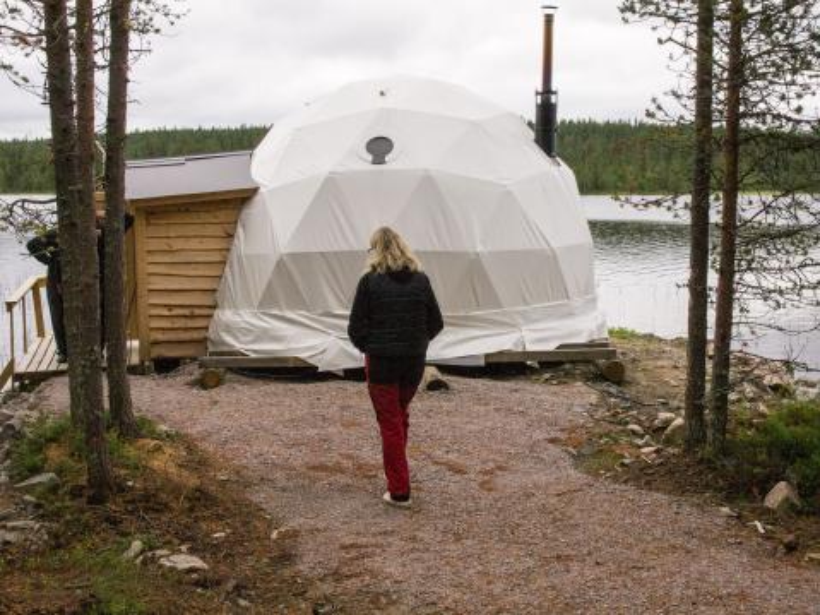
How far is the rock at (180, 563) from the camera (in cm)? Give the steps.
Endpoints: (158, 563), (206, 563)
True size ≈ 29.7 cm
Size in pixels = 206 − 158 = 48 px
Focal length ≈ 950 px
Depth = focal length × true size / size in pixels = 950 × 29.7 / 48 = 587.8 cm
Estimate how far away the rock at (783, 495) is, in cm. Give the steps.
Endpoints: (763, 502), (799, 502)
True size ≈ 27.8 cm
Size in pixels = 799 − 763 = 36 px
Depth = focal length × true size / size in pixels = 950 × 27.8 / 36 = 733.6 cm
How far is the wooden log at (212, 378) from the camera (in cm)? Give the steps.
Endpoints: (198, 378), (225, 378)
True size ≈ 33.3 cm
Size in pixels = 225 − 198 = 27 px
Depth = focal length × true size / size in pixels = 950 × 33.3 / 27 = 1171.7 cm
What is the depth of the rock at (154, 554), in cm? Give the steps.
Endpoints: (137, 555), (173, 554)
True size ≈ 22.8 cm
Size in pixels = √((173 − 137)² + (555 − 554)²) = 36 px
Depth = focal length × true size / size in pixels = 950 × 22.8 / 36 = 601.7 cm
